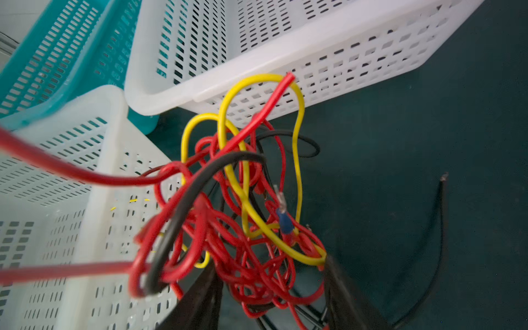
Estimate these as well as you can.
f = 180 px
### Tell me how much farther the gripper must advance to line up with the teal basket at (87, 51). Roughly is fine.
Something like 13 centimeters.

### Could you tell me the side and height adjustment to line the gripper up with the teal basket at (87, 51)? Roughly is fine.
Go 17 centimeters left and 9 centimeters up.

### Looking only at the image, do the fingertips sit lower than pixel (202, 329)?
No.

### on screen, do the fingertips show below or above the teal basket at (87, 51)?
The fingertips appear below the teal basket at (87, 51) in the 2D image.

